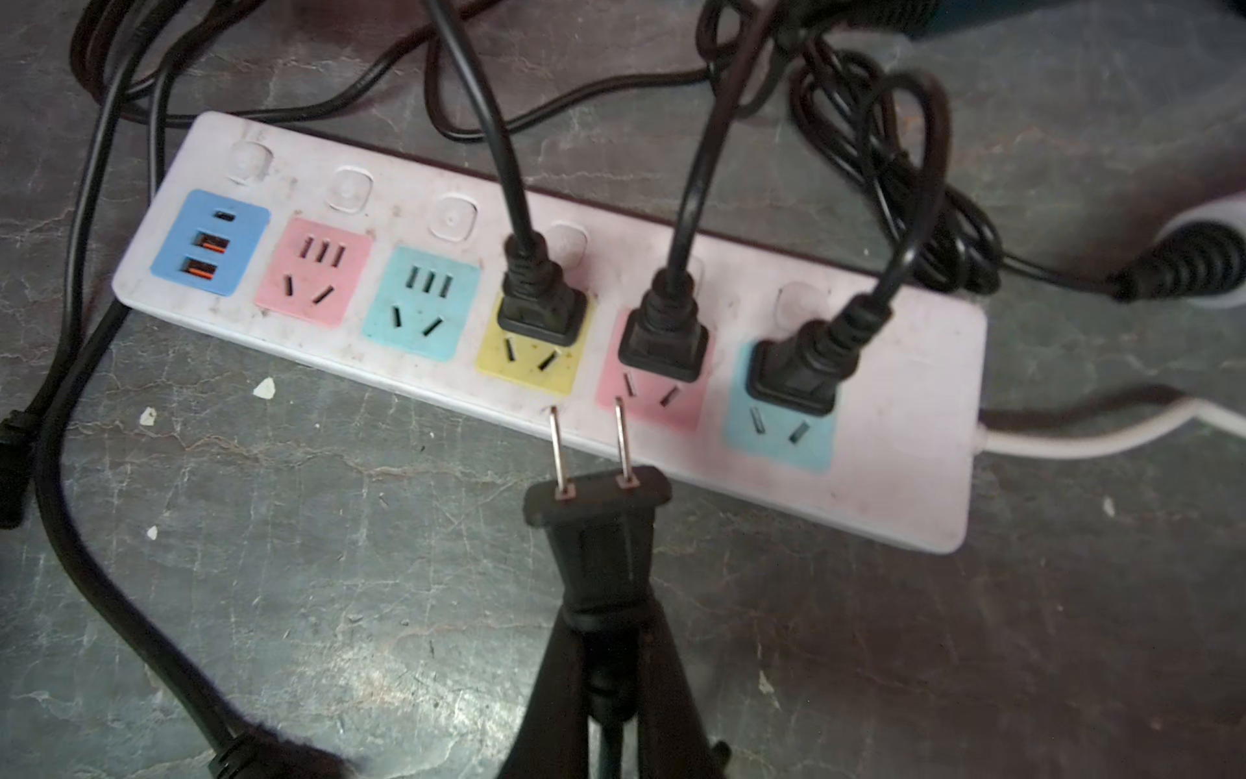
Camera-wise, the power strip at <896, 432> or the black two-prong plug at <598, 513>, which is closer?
black two-prong plug
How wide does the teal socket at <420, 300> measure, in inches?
1.3
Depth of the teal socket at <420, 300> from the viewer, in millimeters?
152
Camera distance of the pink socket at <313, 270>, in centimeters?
15.5
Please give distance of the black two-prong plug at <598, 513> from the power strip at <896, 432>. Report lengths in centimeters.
11.0
